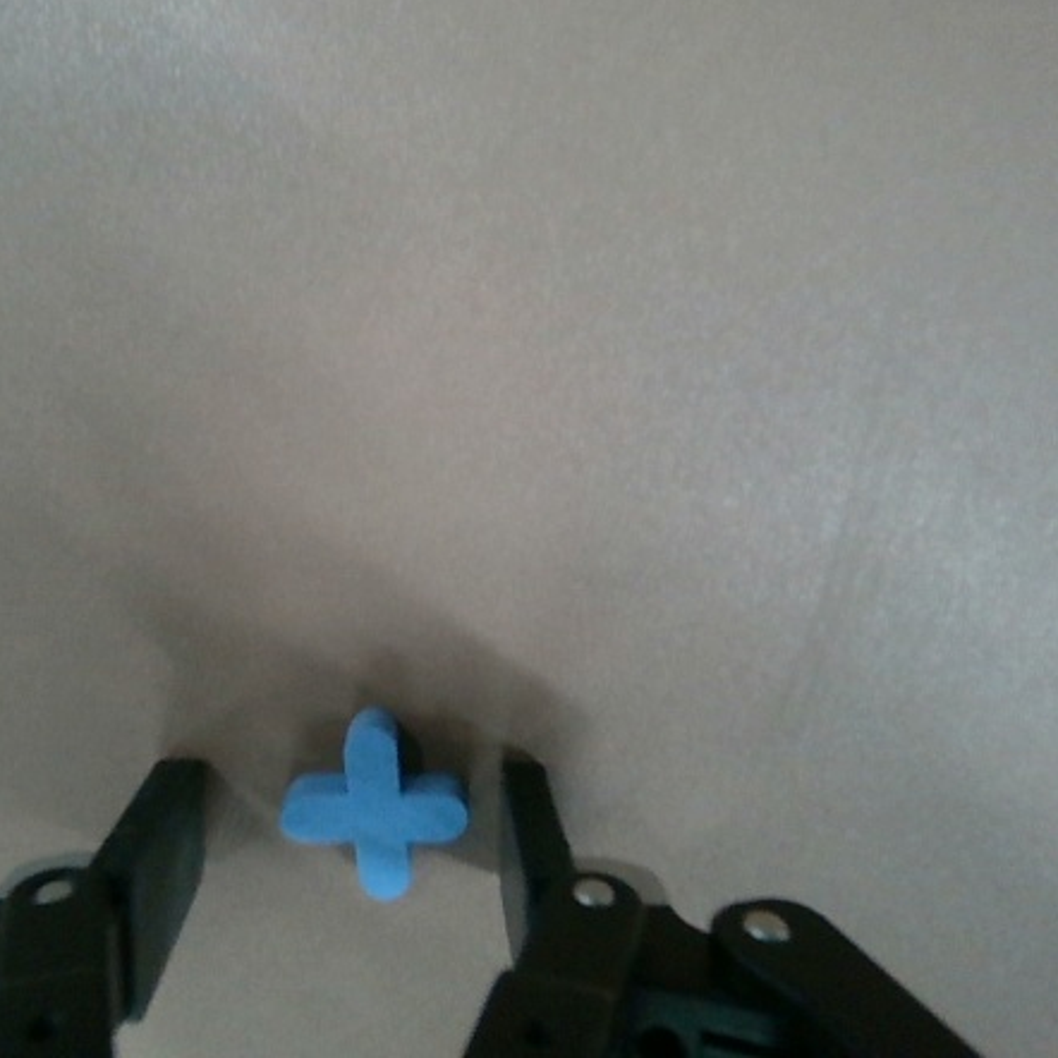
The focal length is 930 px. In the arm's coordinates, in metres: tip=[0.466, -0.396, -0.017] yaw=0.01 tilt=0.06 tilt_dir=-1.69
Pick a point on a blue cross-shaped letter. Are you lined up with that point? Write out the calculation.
Blue cross-shaped letter: pixel (377, 807)
Spot straight below the gripper: (346, 844)
Offset right in the picture ≈ 0.006 m
Offset up in the picture ≈ 0.015 m
Picture right, in the arm's axes = (cos(yaw), sin(yaw)) = (cos(0.01), sin(0.01)) = (1.000, 0.010)
Picture up, in the arm's axes = (-sin(yaw), cos(yaw)) = (-0.010, 1.000)
Move = offset right * picture right + offset up * picture up = 0.006 * (1.000, 0.010) + 0.015 * (-0.010, 1.000) = (0.006, 0.015) m
Target = tip + move = (0.466, -0.396) + (0.006, 0.015) = (0.472, -0.381) m
Distance to move = sqrt(0.006^2 + 0.015^2) = 0.016 m
Lined up (within 0.02 m)? 0.016 < 0.02, so yes
